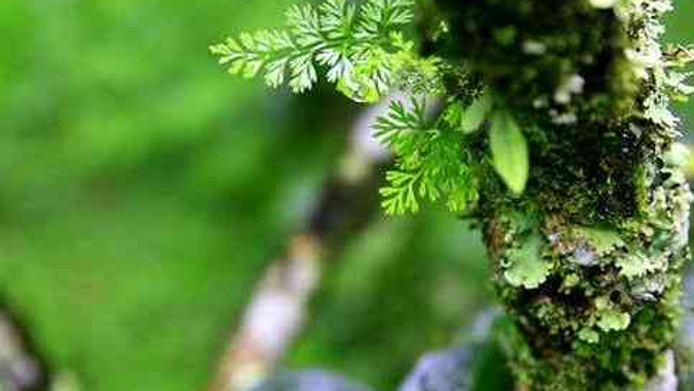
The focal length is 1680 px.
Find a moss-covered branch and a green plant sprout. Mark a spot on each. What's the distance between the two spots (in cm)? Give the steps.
Moss-covered branch: pixel (556, 81), depth ≈ 37.1 cm
Green plant sprout: pixel (395, 81), depth ≈ 40.5 cm
Gap in the image plane ≈ 3.6 cm
Depth gap = 40.5 - 37.1 = 3.4 cm
Distance = √(gap in the image plane² + depth gap²) = √(3.6² + 3.4²) = 5.0 cm
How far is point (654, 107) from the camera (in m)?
0.400
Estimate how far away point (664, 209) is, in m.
0.411
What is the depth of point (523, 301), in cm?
41.8
